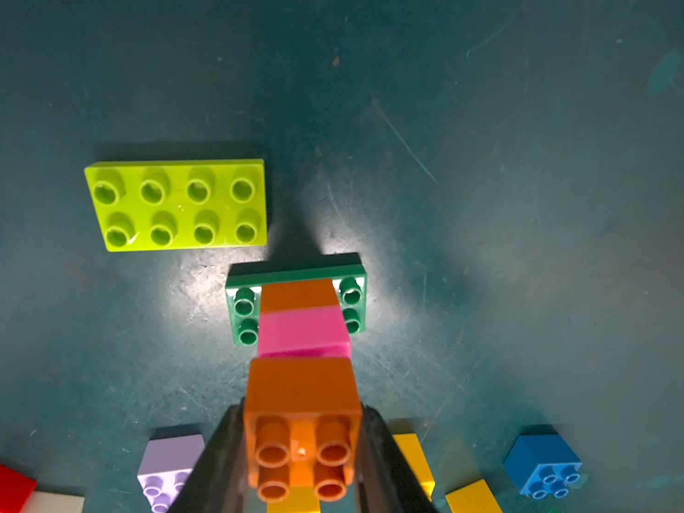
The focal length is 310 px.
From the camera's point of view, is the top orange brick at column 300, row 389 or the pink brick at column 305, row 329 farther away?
pink brick
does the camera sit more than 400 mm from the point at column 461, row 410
no
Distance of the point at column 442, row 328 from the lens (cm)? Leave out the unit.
16.6
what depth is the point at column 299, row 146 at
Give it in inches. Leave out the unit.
4.5
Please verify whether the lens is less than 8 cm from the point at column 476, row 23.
no
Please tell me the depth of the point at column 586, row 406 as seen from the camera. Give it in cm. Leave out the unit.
21.5
